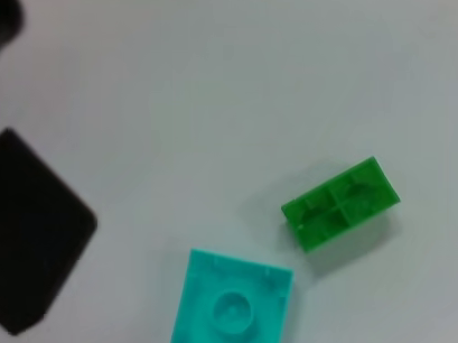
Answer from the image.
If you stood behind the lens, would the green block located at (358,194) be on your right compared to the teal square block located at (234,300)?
yes
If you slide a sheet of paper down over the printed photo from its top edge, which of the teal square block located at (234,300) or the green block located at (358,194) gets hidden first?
the green block
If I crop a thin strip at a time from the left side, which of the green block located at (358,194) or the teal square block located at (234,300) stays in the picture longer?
the green block
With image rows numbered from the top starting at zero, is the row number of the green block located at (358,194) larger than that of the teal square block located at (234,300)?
no
